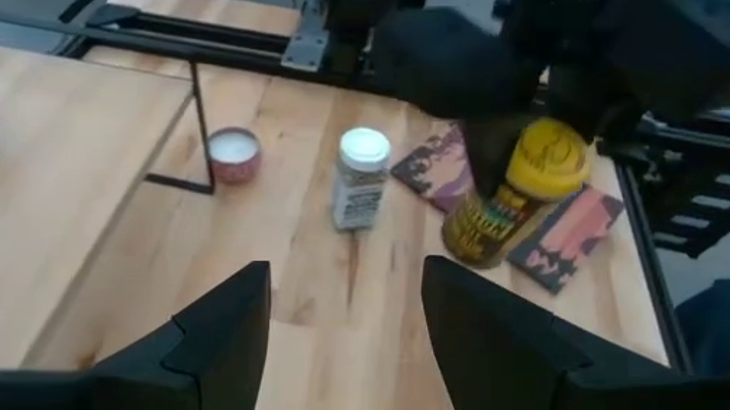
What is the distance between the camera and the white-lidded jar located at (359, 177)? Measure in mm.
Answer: It's roughly 427 millimetres from the lens.
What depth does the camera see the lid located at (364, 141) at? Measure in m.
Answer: Close to 0.426 metres.
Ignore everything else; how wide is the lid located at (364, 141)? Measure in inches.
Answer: About 1.8 inches across.
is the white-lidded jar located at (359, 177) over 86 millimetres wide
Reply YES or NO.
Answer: NO
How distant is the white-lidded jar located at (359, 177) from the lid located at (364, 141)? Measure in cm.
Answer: It's about 3.3 centimetres.
